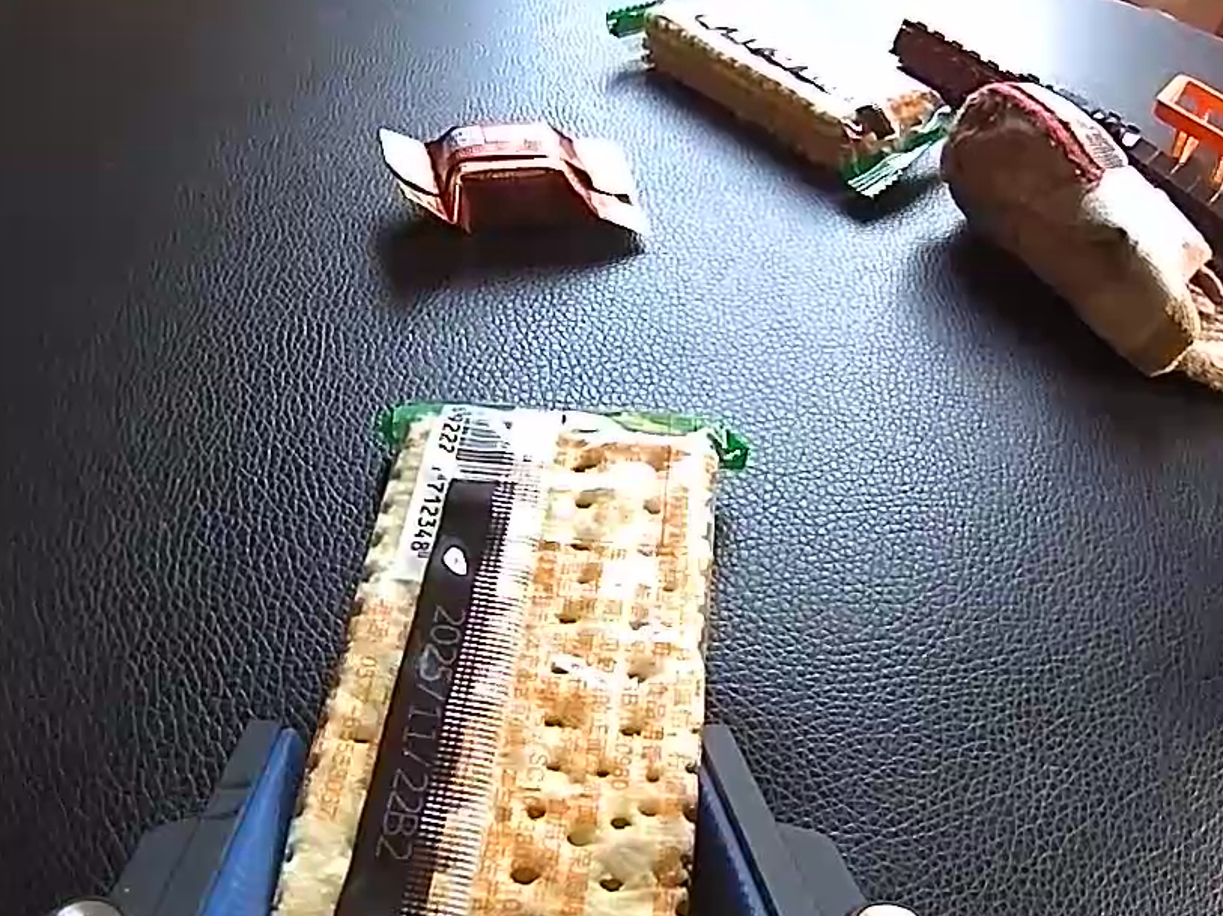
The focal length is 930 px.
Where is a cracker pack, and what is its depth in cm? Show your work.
Position in the image: (530, 698)
Edges: (328, 701), (702, 755)
Apparent size = √((702 − 328)² + (755 − 701)²) = 378 px
Physical size ≈ 4.7 cm
Distance = focal length × physical size / apparent size = 930 × 4.7 / 378 = 11.6 cm
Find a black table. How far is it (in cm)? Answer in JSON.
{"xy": [33, 292], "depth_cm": 20.4}
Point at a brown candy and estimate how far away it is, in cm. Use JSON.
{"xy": [510, 179], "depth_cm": 19.9}
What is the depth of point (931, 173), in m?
0.236
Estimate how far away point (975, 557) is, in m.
0.150
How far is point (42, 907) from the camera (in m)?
0.114
